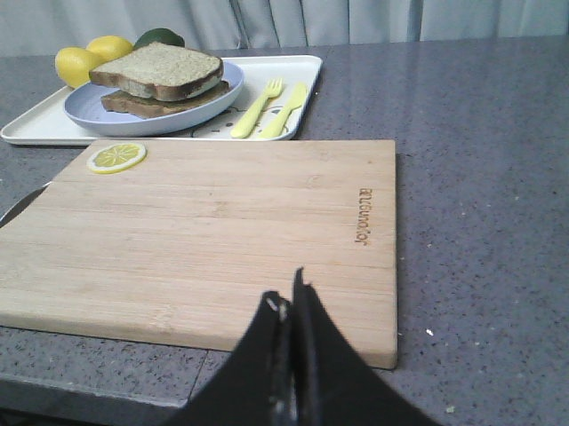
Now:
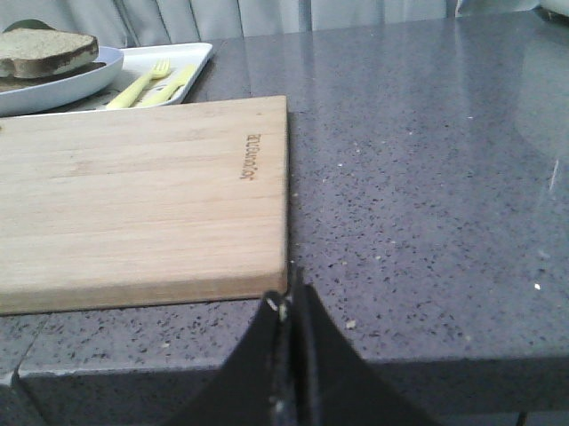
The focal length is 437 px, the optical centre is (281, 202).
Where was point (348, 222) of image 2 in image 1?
[451, 298]
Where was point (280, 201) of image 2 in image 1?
[391, 274]
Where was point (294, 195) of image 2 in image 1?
[401, 259]
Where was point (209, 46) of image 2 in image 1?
[319, 61]
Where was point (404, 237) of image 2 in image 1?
[502, 324]
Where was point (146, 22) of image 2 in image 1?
[259, 27]
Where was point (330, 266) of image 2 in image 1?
[433, 345]
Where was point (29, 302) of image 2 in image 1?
[195, 340]
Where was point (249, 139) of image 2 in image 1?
[361, 194]
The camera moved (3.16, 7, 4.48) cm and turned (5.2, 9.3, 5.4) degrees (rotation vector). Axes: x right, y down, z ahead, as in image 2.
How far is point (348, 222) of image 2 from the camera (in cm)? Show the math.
Same point in image 1: (451, 298)
Lens distortion: small
Corrected for the turn = (451, 298) rotated by (-5.2, -9.3, -5.4) degrees = (386, 322)
Parallax in y = 322 - 222 = 100 px
Pixels from centre = 322 - 202 = 120 px
Depth = (focal length * move down - pixels from centre * move ahead) / parallax = (437 * 7 - 120 * 4.48) / 100 = (3059 - 537.6) / 100 = 2521.4 / 100 = 25.2 cm
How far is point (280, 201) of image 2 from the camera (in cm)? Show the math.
Same point in image 1: (391, 274)
Lens distortion: small
Corrected for the turn = (391, 274) rotated by (-5.2, -9.3, -5.4) degrees = (327, 305)
Parallax in y = 305 - 201 = 104 px
Pixels from centre = 305 - 202 = 103 px
Depth = (focal length * move down - pixels from centre * move ahead) / parallax = (437 * 7 - 103 * 4.48) / 104 = (3059 - 461.44) / 104 = 2597.56 / 104 = 25.0 cm
